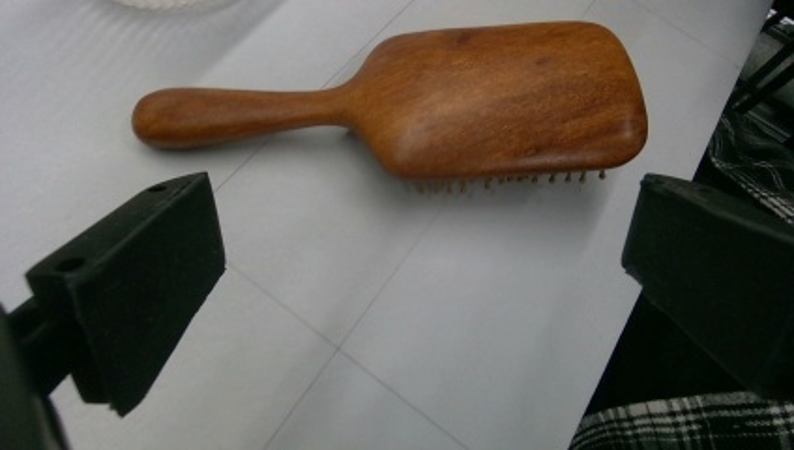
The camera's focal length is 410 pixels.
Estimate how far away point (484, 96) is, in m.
0.180
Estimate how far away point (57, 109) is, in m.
0.199
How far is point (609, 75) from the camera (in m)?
0.182
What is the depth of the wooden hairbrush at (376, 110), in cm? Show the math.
True size ≈ 23.4 cm
Edges: (133, 127), (642, 93)
Apparent size = √((642 - 133)² + (127 - 93)²) = 510 px
Depth = focal length · true size / apparent size = 410 · 23.4 / 510 = 18.8 cm
